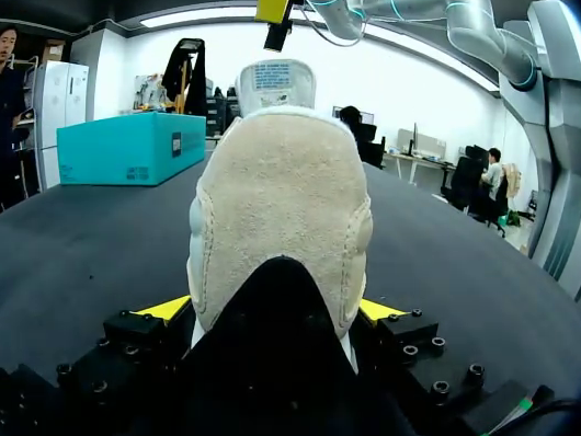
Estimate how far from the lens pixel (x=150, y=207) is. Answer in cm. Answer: The depth is 28.3 centimeters.
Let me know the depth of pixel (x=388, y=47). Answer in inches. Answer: Somewhere near 100.6 inches.
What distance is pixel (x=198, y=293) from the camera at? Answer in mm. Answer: It's about 76 millimeters away.
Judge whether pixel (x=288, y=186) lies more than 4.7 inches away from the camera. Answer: No.
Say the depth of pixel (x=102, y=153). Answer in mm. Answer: Approximately 335 millimeters.
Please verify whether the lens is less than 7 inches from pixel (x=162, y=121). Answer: No.
